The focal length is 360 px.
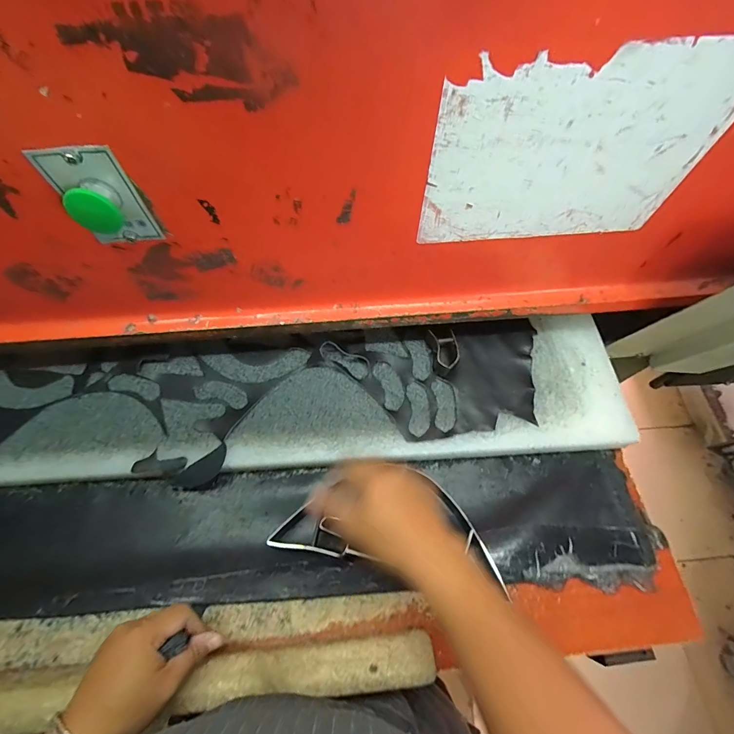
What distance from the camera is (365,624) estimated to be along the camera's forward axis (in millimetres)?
395

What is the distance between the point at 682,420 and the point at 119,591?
6.670ft

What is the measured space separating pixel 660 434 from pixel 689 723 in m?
1.014

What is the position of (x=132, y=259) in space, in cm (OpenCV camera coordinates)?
(-23.5, -10.8, 36.4)

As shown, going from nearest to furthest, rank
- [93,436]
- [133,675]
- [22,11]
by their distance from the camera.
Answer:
[22,11] → [133,675] → [93,436]

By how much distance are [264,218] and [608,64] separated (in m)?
0.285

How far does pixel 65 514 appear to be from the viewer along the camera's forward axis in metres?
0.437

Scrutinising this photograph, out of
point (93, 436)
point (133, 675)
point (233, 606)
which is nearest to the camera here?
point (133, 675)

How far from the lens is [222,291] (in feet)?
1.395

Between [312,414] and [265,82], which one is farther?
[312,414]

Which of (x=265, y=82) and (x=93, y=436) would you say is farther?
(x=93, y=436)

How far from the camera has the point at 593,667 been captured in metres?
1.290

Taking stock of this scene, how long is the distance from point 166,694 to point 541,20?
0.566 m

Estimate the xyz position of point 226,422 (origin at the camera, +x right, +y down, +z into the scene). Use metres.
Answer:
(-0.182, 0.072, 0.469)

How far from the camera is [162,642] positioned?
1.028ft

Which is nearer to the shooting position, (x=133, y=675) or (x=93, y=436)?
(x=133, y=675)

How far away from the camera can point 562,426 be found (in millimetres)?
479

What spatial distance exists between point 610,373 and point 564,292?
136mm

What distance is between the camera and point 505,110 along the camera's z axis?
0.894 feet

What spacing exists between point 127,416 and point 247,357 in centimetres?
16.6

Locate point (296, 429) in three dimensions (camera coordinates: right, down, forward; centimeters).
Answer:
(-9.1, 8.1, 46.9)

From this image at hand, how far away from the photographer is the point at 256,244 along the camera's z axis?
368mm

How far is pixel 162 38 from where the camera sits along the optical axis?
218 mm
